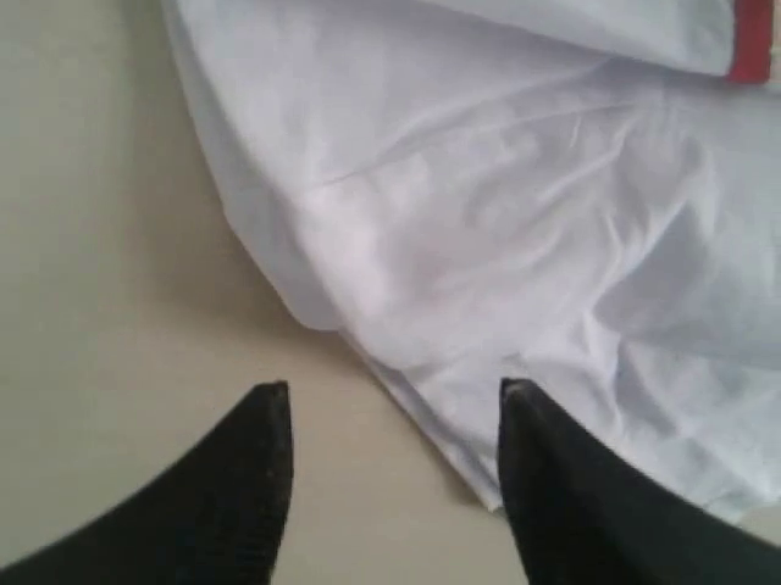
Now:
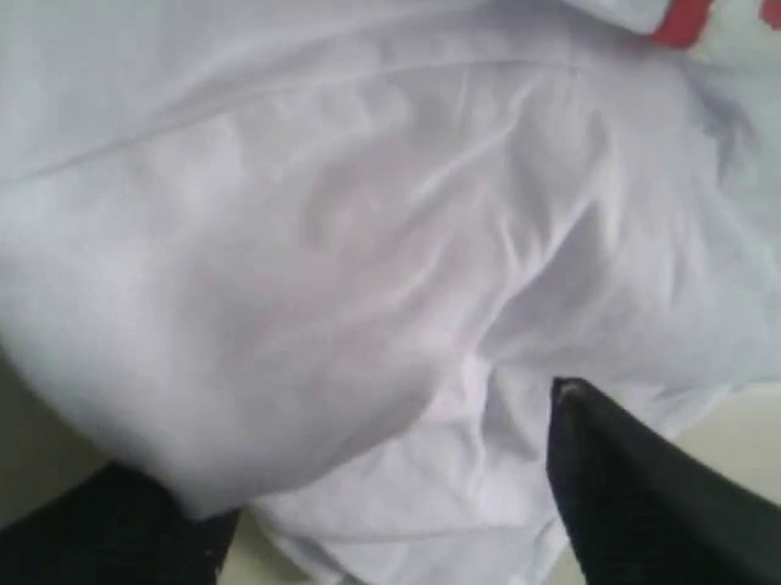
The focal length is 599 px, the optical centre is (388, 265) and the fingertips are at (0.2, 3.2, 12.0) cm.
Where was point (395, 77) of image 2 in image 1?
[527, 124]
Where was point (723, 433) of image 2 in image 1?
out of view
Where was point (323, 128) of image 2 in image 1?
[478, 159]
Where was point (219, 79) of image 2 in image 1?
[415, 132]
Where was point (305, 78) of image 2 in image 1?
[467, 128]
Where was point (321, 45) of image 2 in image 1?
[476, 108]
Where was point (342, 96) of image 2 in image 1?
[490, 139]
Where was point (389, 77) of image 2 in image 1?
[523, 124]
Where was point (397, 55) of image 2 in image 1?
[527, 110]
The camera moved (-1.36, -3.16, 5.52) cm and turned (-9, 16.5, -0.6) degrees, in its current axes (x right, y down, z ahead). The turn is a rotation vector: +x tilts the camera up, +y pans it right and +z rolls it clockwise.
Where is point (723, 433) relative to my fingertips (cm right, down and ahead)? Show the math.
Same point in image 1: out of view, so can't triangulate
Depth ≈ 26.6 cm
Right of the camera ≈ 14.7 cm
Down from the camera ≈ 7.4 cm
From the fingertips = (right, down, depth) - fingertips = (14.7, 7.4, 26.6) - (0.2, 3.2, 12.0) = (14.5, 4.2, 14.6) cm
Would the fingertips close on that exact spot? no
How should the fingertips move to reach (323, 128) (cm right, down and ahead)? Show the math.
Same point in image 1: (478, 159)
Lens distortion: small
Corrected for the turn = (478, 159) rotated by (9, -16.5, 0.6) degrees = (306, 58)
Parallax in y = 58 - 128 = -70 px
Pixels from centre = 58 - 265 = -207 px
Depth = (focal length × move down - pixels from centre × move ahead) / parallax = (599 × (-3.16) - (-207) × 5.52) / (-70) = (-1892.84 - (-1142.64)) / (-70) = -750.2 / (-70) = 10.7 cm
Right of the camera = (x - centre x) × depth / focal length = (323 - 388) × 10.7 / 599 = -1.2 cm
Down from the camera = (y - centre y) × depth / focal length = (128 - 265) × 10.7 / 599 = -2.4 cm
From the fingertips = (right, down, depth) - fingertips = (-1.2, -2.4, 10.7) - (0.2, 3.2, 12.0) = (-1.4, -5.6, -1.3) cm
Would the fingertips close on that exact spot? no
